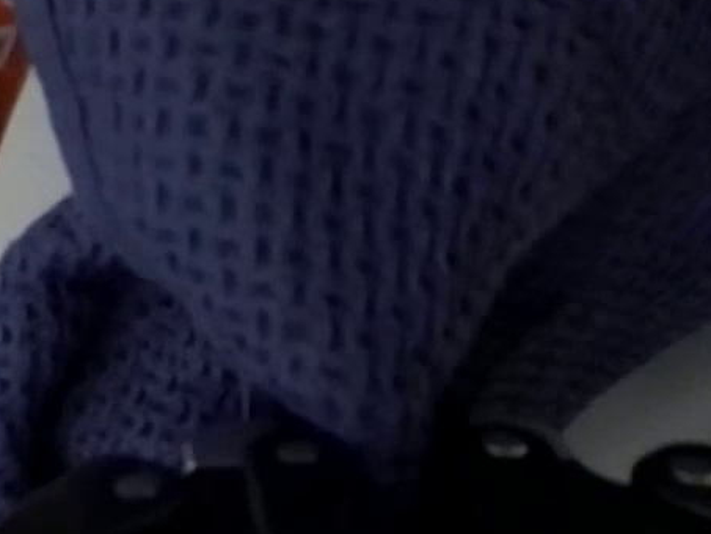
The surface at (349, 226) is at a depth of 12.9 centimeters.
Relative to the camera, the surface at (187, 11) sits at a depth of 12.9 centimeters.
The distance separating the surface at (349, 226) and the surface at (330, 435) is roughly 2.3 centimeters.
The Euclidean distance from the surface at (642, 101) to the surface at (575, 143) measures 1.4 centimeters.
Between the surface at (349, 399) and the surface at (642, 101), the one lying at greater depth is the surface at (642, 101).
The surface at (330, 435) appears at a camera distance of 12.7 centimeters.
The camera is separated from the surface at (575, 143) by 14.0 centimeters.
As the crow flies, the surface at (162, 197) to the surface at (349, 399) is 3.1 centimeters.
